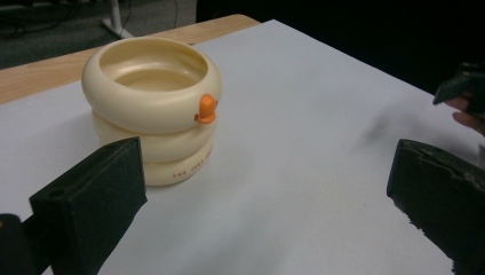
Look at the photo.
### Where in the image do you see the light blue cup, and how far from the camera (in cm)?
I can't find the light blue cup in this picture.

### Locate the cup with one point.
(152,109)

